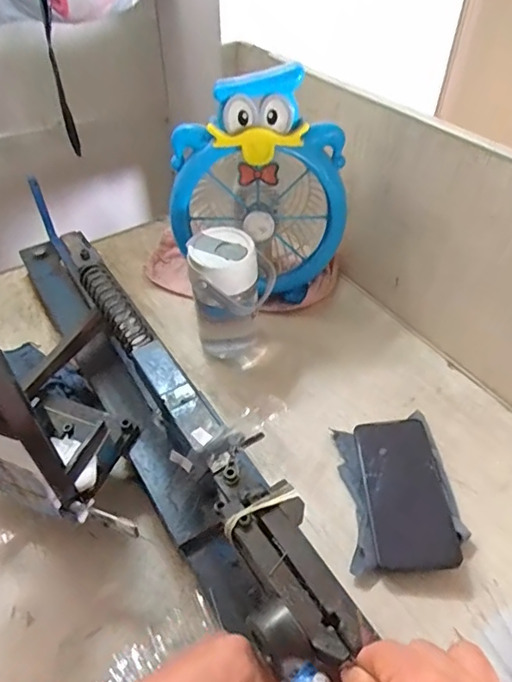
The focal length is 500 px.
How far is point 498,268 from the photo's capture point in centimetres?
54.5

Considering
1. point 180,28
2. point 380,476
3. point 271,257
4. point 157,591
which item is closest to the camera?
point 157,591

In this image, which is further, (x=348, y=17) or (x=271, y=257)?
(x=348, y=17)

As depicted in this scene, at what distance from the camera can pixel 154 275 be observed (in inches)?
30.40

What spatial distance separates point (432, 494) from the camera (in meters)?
0.490

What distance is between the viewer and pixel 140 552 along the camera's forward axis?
0.482 m

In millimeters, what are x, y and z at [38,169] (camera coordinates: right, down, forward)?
(-467, -369, 1068)

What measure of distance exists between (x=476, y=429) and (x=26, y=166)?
1.002 m

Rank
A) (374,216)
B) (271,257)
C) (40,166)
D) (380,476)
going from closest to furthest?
1. (380,476)
2. (374,216)
3. (271,257)
4. (40,166)

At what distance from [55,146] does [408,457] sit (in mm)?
962

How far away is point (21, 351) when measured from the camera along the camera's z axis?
0.684 metres

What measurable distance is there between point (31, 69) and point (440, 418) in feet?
2.946

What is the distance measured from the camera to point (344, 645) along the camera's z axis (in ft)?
0.943

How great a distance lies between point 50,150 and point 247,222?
2.148 ft

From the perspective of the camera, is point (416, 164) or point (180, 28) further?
point (180, 28)

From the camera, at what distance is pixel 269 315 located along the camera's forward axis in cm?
70.2

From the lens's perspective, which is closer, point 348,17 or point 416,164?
point 416,164

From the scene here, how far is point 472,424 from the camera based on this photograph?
1.911 ft

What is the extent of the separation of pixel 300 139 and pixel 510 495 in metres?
0.458

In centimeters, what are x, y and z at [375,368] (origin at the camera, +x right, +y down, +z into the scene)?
(15.7, 3.7, 65.4)

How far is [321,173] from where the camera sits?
629mm

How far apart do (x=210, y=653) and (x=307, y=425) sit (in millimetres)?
311

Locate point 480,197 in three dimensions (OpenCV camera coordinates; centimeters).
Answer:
(24.1, -15.4, 53.4)
